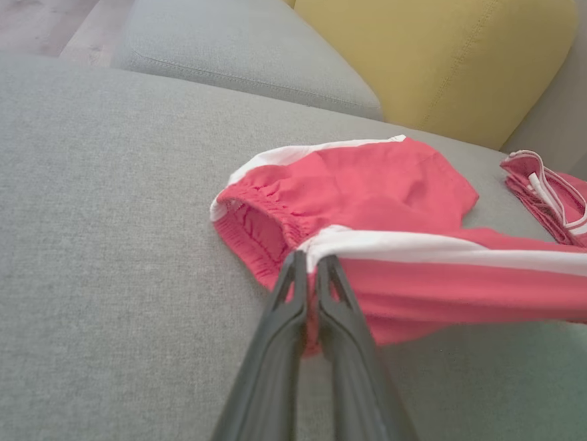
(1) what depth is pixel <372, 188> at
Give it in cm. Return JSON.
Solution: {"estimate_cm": 30.5}
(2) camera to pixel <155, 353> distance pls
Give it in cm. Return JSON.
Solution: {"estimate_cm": 17.1}
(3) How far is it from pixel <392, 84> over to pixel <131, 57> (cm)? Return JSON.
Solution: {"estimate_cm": 56.6}
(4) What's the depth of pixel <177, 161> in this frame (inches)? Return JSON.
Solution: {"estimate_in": 11.0}
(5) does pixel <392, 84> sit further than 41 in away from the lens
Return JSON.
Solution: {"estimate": false}
